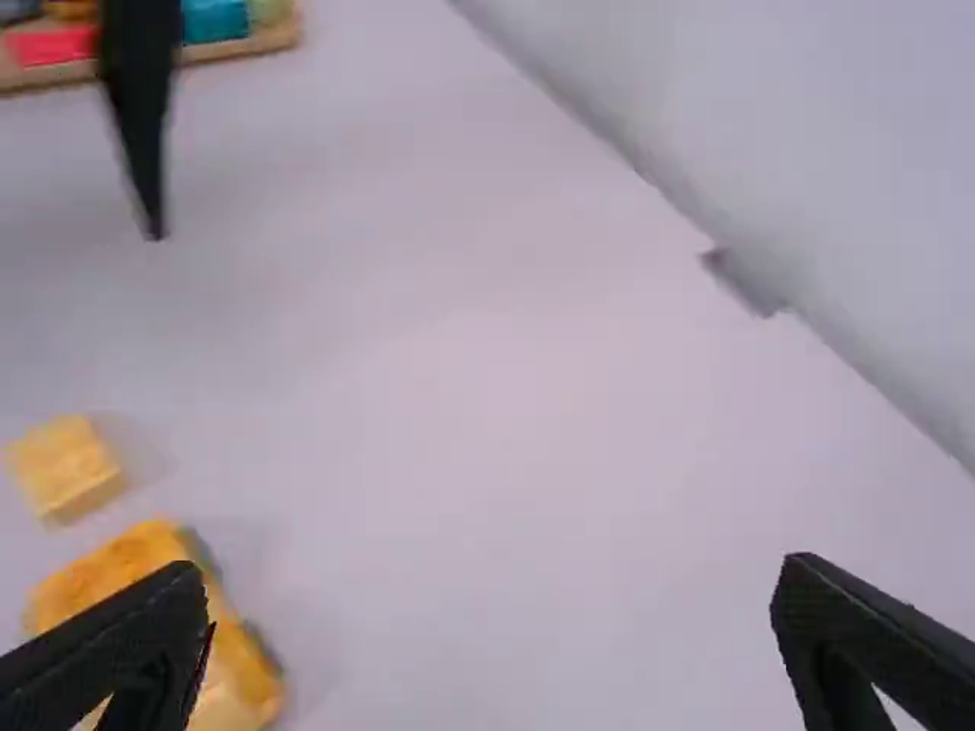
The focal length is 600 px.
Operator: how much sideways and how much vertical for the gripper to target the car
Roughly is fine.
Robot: 89 mm to the left; 118 mm down
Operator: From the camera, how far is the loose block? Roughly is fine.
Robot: 253 mm
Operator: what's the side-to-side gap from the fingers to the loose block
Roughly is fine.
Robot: 182 mm to the left
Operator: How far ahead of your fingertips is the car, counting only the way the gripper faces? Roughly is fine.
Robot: 74 mm
